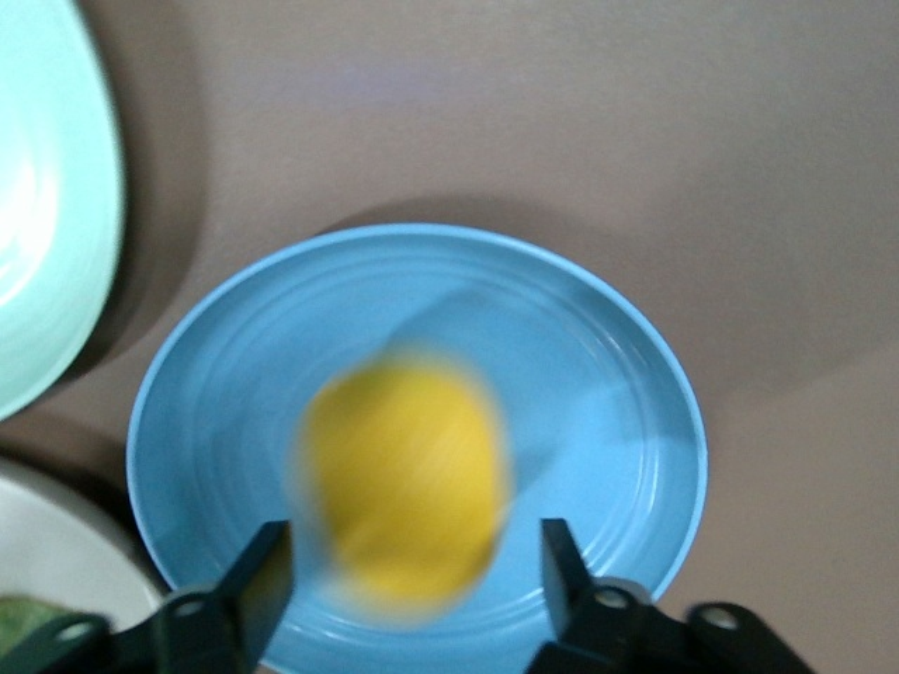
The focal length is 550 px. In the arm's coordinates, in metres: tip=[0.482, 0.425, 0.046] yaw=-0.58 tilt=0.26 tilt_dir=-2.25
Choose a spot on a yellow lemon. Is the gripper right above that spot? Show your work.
Yellow lemon: at (405, 479)
Where the gripper would land: (424, 464)
Gap right in the image ≈ -0.007 m
Gap up in the image ≈ -0.007 m
Image right, in the arm's axes = (cos(yaw), sin(yaw)) = (cos(-0.58), sin(-0.58)) = (0.836, -0.548)
Image up, in the arm's axes = (-sin(yaw), cos(yaw)) = (0.548, 0.836)
Move = gap right × image right + gap up × image up = -0.007 × (0.836, -0.548) + (-0.007) × (0.548, 0.836) = (-0.010, -0.002) m
Goal = tip + move = (0.482, 0.425) + (-0.010, -0.002) = (0.472, 0.423) m
Distance to move = √((-0.010)² + (-0.002)²) = 0.010 m
Lined up (within 0.02 m)? 0.010 < 0.02, so yes
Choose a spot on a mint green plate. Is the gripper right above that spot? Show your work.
Mint green plate: at (49, 211)
Where the gripper would land: (424, 464)
Gap right in the image ≈ -0.118 m
Gap up in the image ≈ 0.091 m
Image right, in the arm's axes = (cos(yaw), sin(yaw)) = (cos(-0.58), sin(-0.58)) = (0.836, -0.548)
Image up, in the arm's axes = (-sin(yaw), cos(yaw)) = (0.548, 0.836)
Move = gap right × image right + gap up × image up = -0.118 × (0.836, -0.548) + 0.091 × (0.548, 0.836) = (-0.049, 0.141) m
Goal = tip + move = (0.482, 0.425) + (-0.049, 0.141) = (0.433, 0.566) m
Distance to move = √((-0.049)² + 0.141²) = 0.149 m
Lined up (within 0.02 m)? 0.149 ≥ 0.02, so no
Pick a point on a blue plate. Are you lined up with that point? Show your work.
Blue plate: at (604, 423)
Where the gripper would land: (424, 464)
Gap right in the image ≈ 0.065 m
Gap up in the image ≈ 0.014 m
Image right, in the arm's axes = (cos(yaw), sin(yaw)) = (cos(-0.58), sin(-0.58)) = (0.836, -0.548)
Image up, in the arm's axes = (-sin(yaw), cos(yaw)) = (0.548, 0.836)
Move = gap right × image right + gap up × image up = 0.065 × (0.836, -0.548) + 0.014 × (0.548, 0.836) = (0.062, -0.024) m
Goal = tip + move = (0.482, 0.425) + (0.062, -0.024) = (0.544, 0.401) m
Distance to move = √(0.062² + (-0.024)²) = 0.066 m
Lined up (within 0.02 m)? 0.066 ≥ 0.02, so no
